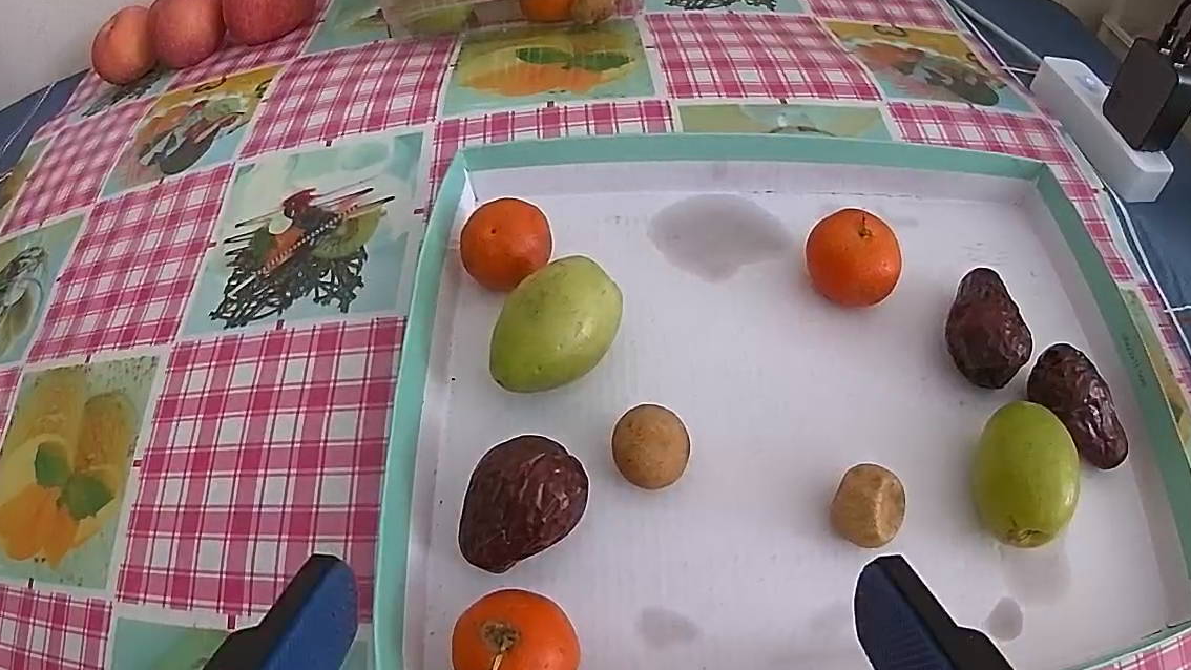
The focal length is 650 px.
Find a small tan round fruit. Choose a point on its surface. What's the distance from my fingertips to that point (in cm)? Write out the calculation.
Where the fingertips would meet: at (607, 561), depth ≈ 12.9 cm
Small tan round fruit: at (648, 441), depth ≈ 19.6 cm
Ahead = object depth - fingertip depth = 19.6 - 12.9 = 6.7 cm
Right of the fingertips ≈ 1.3 cm
Down from the fingertips ≈ -1.9 cm
Distance = sqrt(ahead^2 + right^2 + down^2) = sqrt(6.7^2 + 1.3^2 + (-1.9)^2) = 7.1 cm
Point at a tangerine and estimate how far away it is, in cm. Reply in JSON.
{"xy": [853, 256], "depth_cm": 22.5}
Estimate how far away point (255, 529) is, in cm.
21.0
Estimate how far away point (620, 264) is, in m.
0.263
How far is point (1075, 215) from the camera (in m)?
0.238
